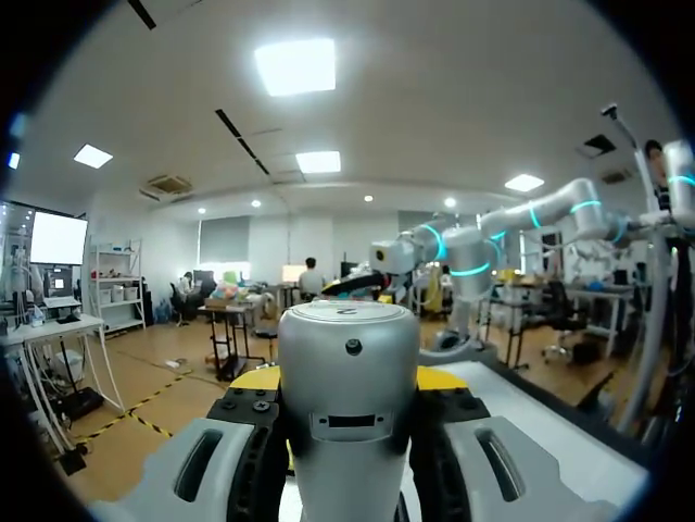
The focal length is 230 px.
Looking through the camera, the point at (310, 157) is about 287.9cm away.
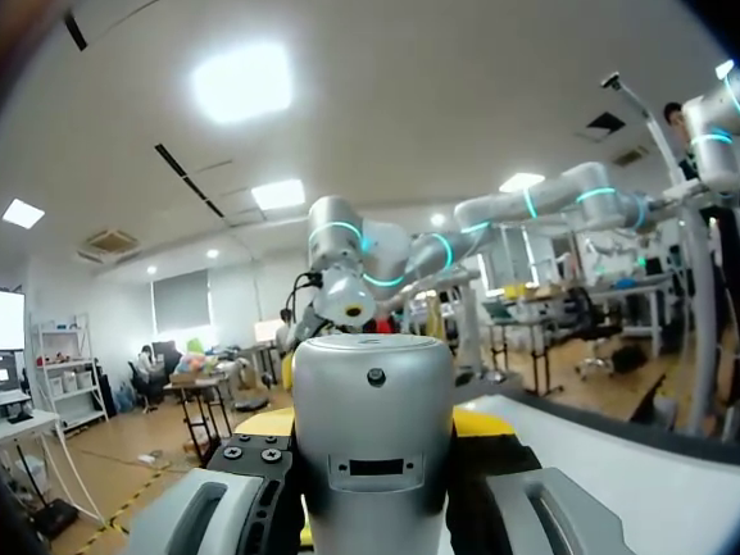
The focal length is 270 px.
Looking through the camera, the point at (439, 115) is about 214.8cm away.
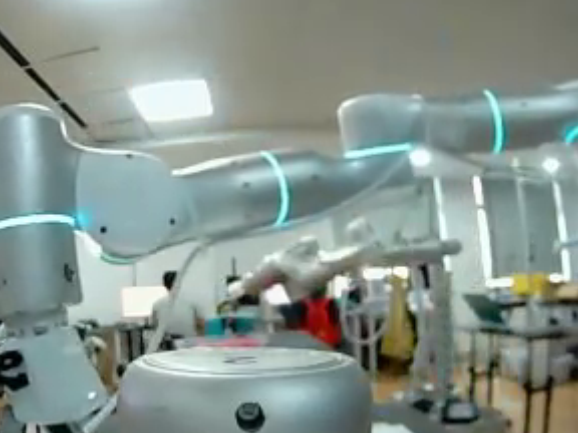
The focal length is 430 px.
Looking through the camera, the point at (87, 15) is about 207.7cm away.
